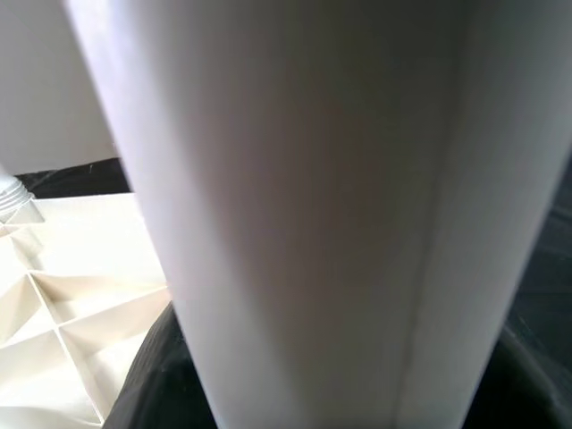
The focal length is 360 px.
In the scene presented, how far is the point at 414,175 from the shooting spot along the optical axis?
4.4 centimetres

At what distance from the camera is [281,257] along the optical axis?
1.92 inches

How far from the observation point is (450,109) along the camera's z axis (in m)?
0.041

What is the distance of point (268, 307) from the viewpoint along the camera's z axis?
5.3cm

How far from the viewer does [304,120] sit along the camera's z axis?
0.041 m

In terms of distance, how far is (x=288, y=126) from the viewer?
0.042 metres

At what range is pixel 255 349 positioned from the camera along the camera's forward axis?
5.8 centimetres

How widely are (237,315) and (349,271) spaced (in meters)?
0.019

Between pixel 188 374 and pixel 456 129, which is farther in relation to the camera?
pixel 188 374

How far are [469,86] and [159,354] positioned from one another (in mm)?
62

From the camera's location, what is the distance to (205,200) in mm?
49

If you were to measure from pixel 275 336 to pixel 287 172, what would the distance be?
0.027 metres

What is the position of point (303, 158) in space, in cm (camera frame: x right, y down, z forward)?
(0.2, -0.6, 4.3)

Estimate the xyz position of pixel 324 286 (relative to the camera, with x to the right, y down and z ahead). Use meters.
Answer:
(0.005, 0.010, 0.050)

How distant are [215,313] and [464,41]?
4.9 centimetres

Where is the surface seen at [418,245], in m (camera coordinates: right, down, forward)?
(0.018, 0.005, 0.048)

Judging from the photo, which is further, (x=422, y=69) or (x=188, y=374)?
(x=188, y=374)

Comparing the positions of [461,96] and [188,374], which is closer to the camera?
[461,96]

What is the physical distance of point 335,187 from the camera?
44mm
